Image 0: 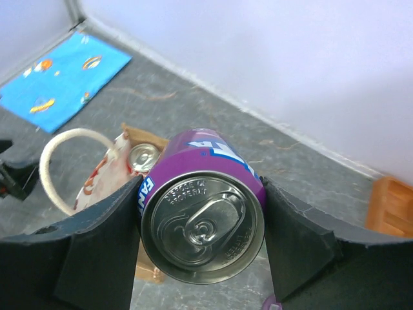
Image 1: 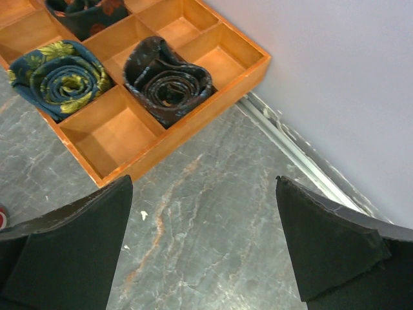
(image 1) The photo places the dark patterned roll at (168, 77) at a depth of 0.310 metres.
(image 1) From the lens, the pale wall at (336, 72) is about 0.267 metres away.
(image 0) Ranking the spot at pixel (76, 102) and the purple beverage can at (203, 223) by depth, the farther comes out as the spot at pixel (76, 102).
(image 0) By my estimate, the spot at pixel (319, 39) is 0.441 metres from the camera.
